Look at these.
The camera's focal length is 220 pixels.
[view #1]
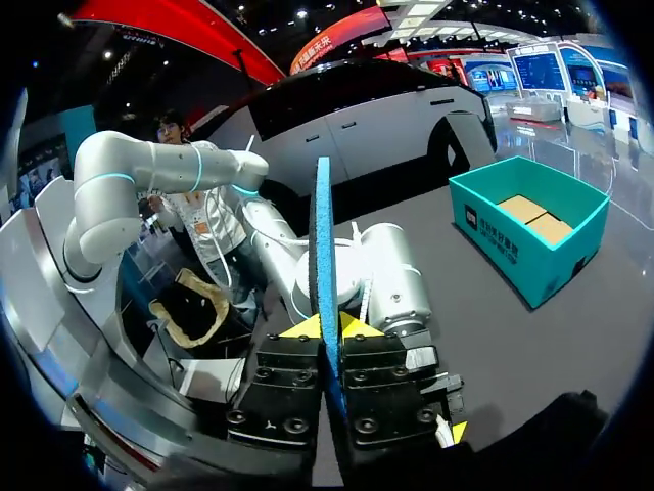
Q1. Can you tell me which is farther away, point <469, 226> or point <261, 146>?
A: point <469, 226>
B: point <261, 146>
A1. B

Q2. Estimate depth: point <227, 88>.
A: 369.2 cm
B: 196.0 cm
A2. A

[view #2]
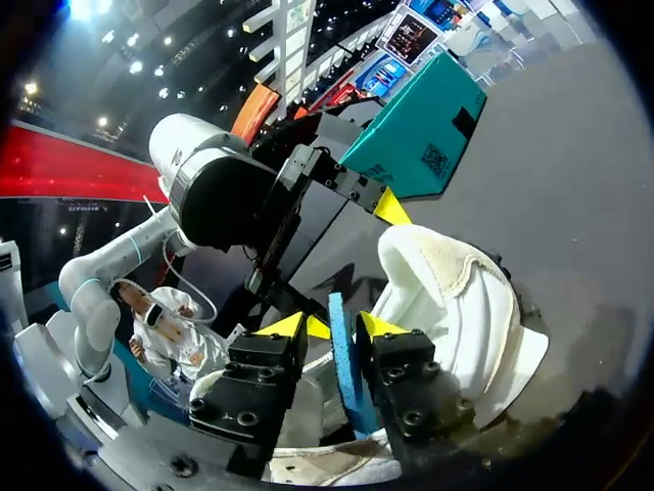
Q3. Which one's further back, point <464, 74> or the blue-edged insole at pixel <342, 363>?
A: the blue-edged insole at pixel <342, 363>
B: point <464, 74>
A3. B

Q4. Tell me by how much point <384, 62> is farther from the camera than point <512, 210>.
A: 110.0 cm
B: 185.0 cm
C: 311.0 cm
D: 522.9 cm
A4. D

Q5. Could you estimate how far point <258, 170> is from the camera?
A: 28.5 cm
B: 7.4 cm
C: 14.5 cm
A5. C

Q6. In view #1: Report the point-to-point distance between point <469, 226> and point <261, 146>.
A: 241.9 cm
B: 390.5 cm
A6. A

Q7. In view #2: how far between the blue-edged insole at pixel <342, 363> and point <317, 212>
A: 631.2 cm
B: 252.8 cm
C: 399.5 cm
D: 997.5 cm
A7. B

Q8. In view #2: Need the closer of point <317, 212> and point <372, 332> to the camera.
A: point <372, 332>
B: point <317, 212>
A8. A

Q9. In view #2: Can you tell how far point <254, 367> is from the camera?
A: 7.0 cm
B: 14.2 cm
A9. A

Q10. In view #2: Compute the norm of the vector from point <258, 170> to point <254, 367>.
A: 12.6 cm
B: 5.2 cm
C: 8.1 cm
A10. A

